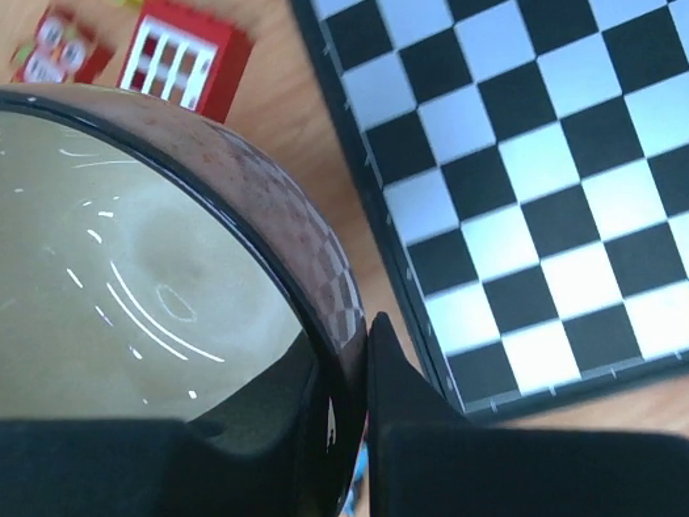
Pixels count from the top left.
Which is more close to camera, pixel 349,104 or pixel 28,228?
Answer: Pixel 28,228
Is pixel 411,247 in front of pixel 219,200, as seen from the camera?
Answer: No
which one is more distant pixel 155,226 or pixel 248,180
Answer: Pixel 155,226
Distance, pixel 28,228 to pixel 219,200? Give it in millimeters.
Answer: 81 millimetres
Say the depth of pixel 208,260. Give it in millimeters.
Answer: 166 millimetres
